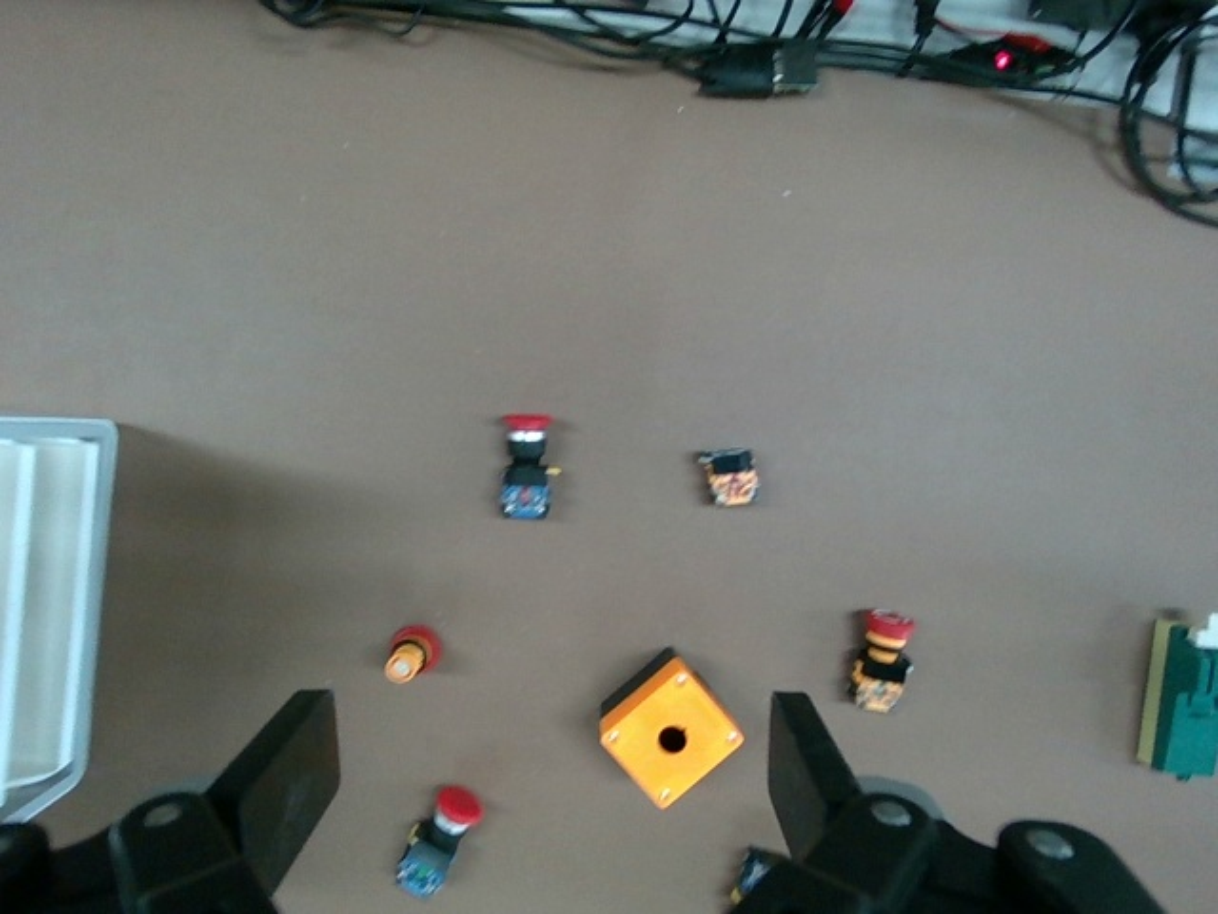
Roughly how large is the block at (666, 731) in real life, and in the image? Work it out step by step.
True size ≈ 8.7 cm
Edges: (626, 684), (705, 775)
Apparent size = √((705 − 626)² + (775 − 684)²) = 121 px
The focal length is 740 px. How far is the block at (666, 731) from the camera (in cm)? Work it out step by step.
Depth = focal length × true size ÷ apparent size = 740 × 8.7 ÷ 121 = 53.2 cm
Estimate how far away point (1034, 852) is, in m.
0.096
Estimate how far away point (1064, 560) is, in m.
0.604
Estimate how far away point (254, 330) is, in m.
0.565
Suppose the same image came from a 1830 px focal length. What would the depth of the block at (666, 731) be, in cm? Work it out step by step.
Depth = focal length × true size ÷ apparent size = 1830 × 8.7 ÷ 121 = 131.6 cm
